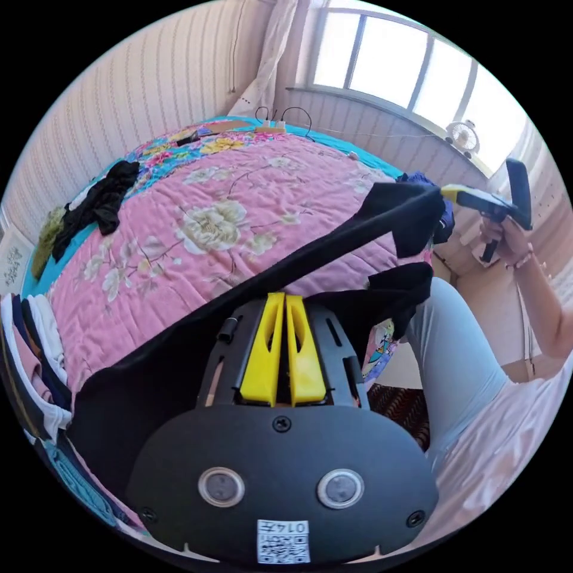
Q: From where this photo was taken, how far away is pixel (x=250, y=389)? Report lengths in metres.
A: It's about 0.062 m away.
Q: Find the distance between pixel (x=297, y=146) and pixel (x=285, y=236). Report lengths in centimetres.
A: My estimate is 57.5 cm.
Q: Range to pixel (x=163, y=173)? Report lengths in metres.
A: The depth is 0.425 m.
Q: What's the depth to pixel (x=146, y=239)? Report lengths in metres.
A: Close to 0.292 m.
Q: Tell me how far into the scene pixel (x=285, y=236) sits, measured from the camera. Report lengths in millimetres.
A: Estimated at 316 mm.
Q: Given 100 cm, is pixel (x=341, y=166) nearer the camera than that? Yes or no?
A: Yes
